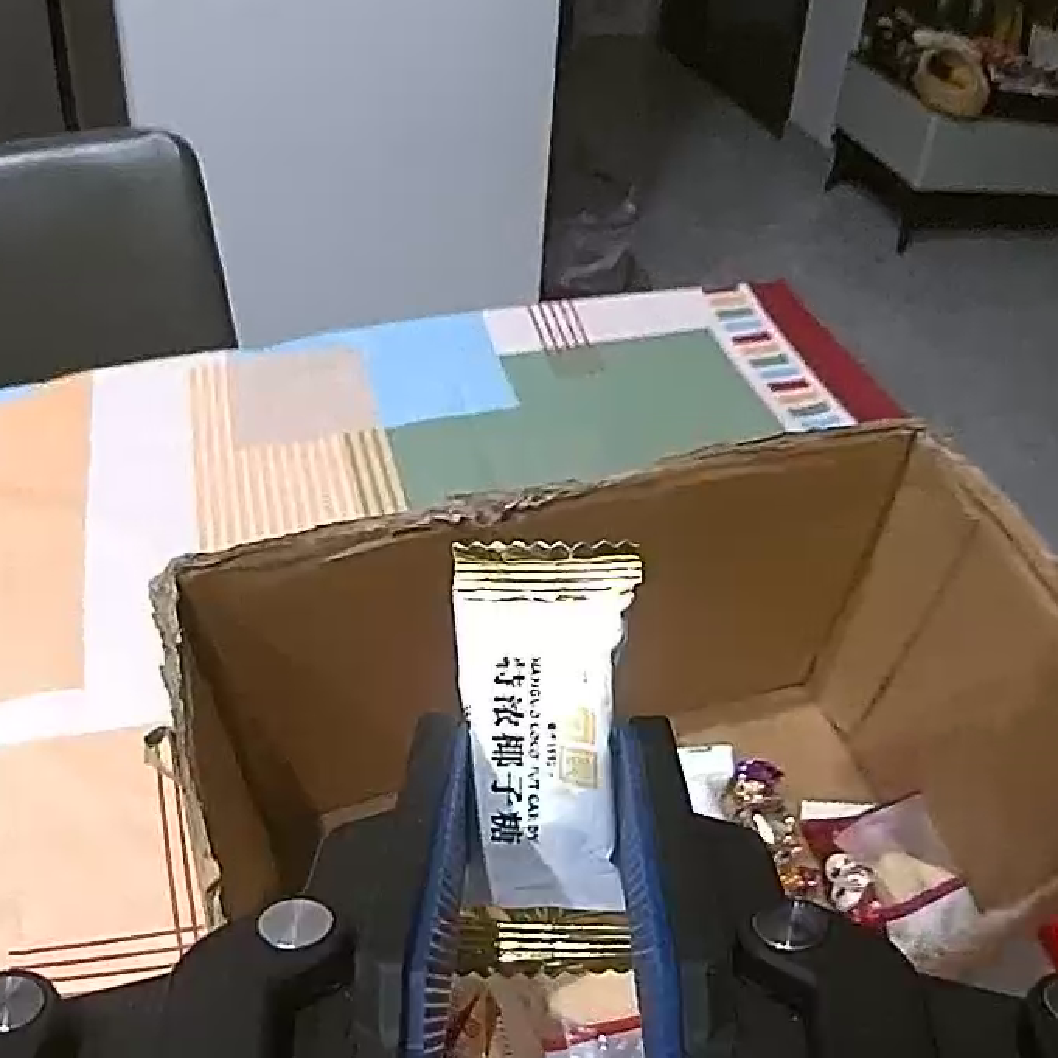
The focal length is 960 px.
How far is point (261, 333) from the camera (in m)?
1.425
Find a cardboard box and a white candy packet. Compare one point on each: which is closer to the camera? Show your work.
Cardboard box: at (842, 608), depth ≈ 34.8 cm
White candy packet: at (532, 608), depth ≈ 12.5 cm
Depths: 12.5 < 34.8
Closer to the camera: white candy packet
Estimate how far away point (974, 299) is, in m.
2.089
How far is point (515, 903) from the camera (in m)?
0.119
